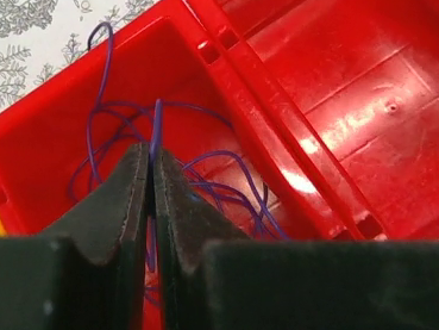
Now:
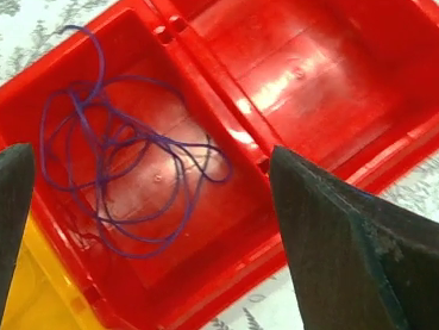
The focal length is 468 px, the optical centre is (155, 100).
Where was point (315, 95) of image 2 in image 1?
[416, 137]
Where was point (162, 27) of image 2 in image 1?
[206, 42]
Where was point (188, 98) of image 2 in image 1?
[239, 134]
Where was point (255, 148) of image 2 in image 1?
[328, 214]
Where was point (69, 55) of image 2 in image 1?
[87, 74]
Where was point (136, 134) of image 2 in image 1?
hidden
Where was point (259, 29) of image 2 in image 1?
[340, 48]
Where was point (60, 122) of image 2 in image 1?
[85, 155]
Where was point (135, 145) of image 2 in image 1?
hidden
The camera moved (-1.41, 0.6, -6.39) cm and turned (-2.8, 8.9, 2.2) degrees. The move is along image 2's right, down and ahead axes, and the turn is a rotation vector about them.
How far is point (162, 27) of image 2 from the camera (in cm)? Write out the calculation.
Match in image 1: (206, 42)
Lens distortion: small
Corrected for the turn = (206, 42) rotated by (2.8, -8.9, -2.2) degrees = (130, 18)
Disparity in x = 130 − 162 = -32 px
Pixels from centre = 130 − 155 = -25 px
Depth = (focal length × move right − pixels from centre × move ahead) ÷ disparity = (468 × (-1.41) − (-25) × (-6.39)) ÷ (-32) = (-659.88 − 159.75) ÷ (-32) = -819.63 ÷ (-32) = 25.6 cm
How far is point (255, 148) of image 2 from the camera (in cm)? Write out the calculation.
Match in image 1: (328, 214)
Lens distortion: small
Corrected for the turn = (328, 214) rotated by (2.8, -8.9, -2.2) degrees = (252, 181)
Disparity in y = 181 − 148 = 33 px
Pixels from centre = 181 − 100 = 81 px
Depth = (focal length × move down − pixels from centre × move ahead) ÷ disparity = (468 × 0.6 − 81 × (-6.39)) ÷ 33 = (280.8 − (-517.59)) ÷ 33 = 798.39 ÷ 33 = 24.2 cm
